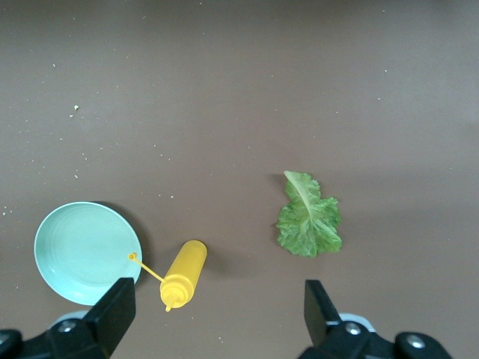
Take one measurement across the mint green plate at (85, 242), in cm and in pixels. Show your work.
Actual size ≈ 19.0 cm
Edge pixels: (41, 275), (130, 226)
Size in pixels = √((130 - 41)² + (275 - 226)²) = 102 px
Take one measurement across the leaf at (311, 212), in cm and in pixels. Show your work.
Actual size ≈ 13.9 cm
Edge pixels: (306, 256), (316, 180)
Size in pixels = √((316 - 306)² + (256 - 180)²) = 77 px
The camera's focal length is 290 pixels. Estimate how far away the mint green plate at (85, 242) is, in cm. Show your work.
Distance = focal length · actual size / size in pixels = 290 · 19.0 / 102 = 54.0 cm
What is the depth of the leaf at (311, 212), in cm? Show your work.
Distance = focal length · actual size / size in pixels = 290 · 13.9 / 77 = 52.4 cm
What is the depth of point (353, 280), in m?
0.54
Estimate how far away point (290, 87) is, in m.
0.49
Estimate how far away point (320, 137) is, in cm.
50.0
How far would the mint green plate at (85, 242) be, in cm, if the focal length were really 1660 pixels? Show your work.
Distance = focal length · actual size / size in pixels = 1660 · 19.0 / 102 = 309.2 cm
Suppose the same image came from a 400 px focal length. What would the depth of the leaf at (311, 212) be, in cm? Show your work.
Distance = focal length · actual size / size in pixels = 400 · 13.9 / 77 = 72.2 cm
